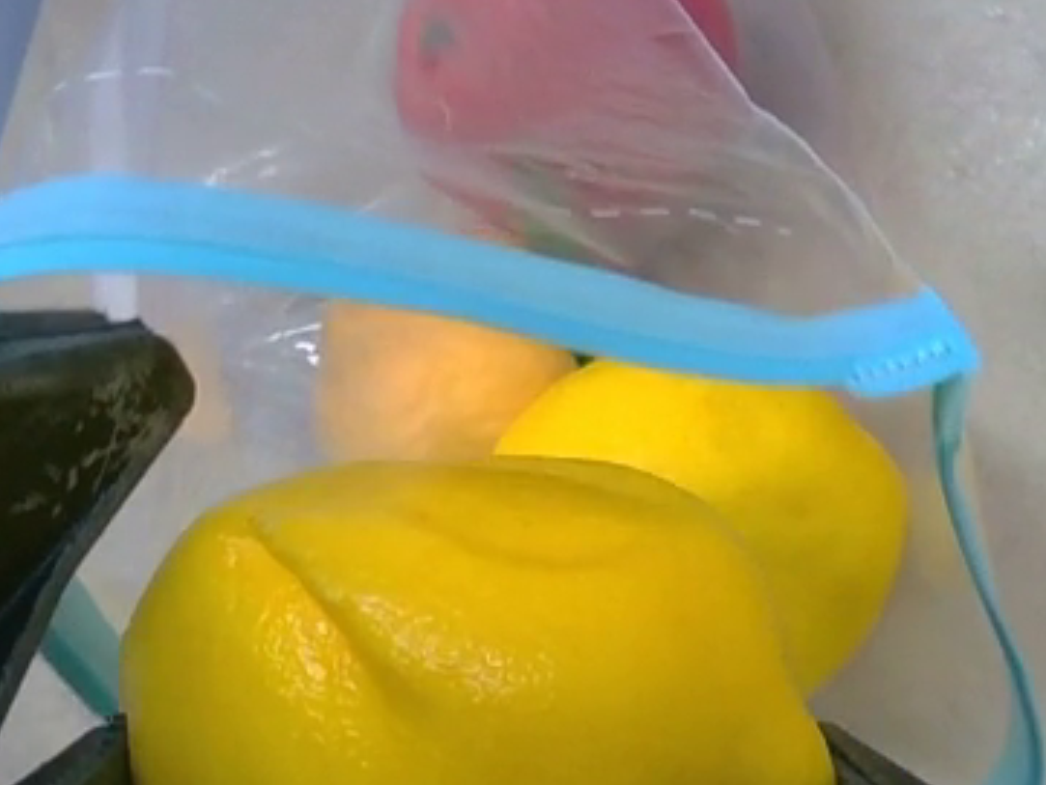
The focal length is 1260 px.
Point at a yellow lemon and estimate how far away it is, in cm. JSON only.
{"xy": [488, 774], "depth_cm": 11.3}
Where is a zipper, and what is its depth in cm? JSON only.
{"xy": [85, 224], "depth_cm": 12.0}
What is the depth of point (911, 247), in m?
0.283
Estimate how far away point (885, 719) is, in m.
0.279
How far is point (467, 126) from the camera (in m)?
0.280
